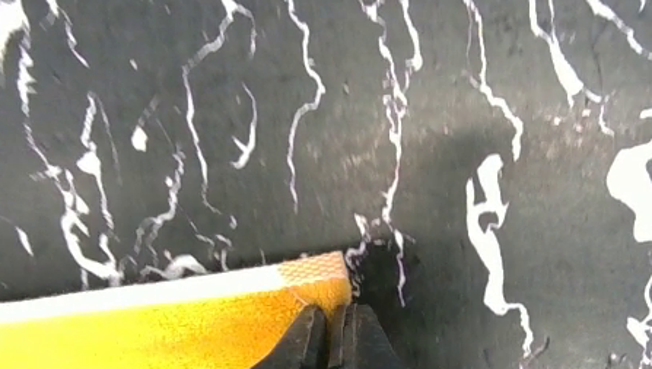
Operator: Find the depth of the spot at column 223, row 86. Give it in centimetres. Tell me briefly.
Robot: Looks like 22.3 cm.
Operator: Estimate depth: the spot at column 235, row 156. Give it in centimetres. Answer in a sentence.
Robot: The spot at column 235, row 156 sits about 22.2 cm away.
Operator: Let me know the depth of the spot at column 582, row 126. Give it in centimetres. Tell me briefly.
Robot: 19.9 cm or so.
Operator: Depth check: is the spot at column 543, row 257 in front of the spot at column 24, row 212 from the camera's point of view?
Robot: Yes
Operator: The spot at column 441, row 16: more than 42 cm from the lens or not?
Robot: No
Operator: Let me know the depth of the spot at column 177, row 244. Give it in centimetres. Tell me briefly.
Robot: Maybe 22.7 cm.
